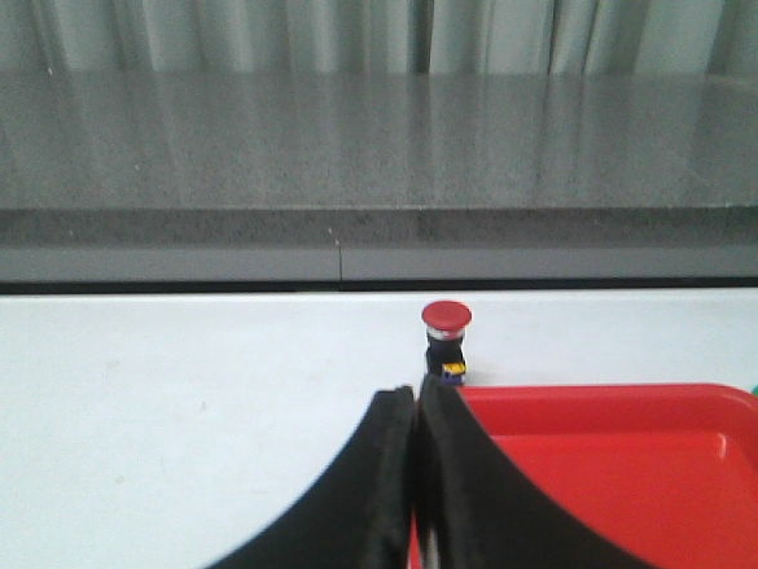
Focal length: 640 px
The red tray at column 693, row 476: how far above or below the gripper axis, as the wrist camera sees it?

down: 207 millimetres

Is the separation between the red button and the tool tip below 800 millimetres? Answer yes or no.

yes

The red tray sideways from the fingers: how far?

right: 196 millimetres

Camera-to-red tray range?

roughly 443 millimetres

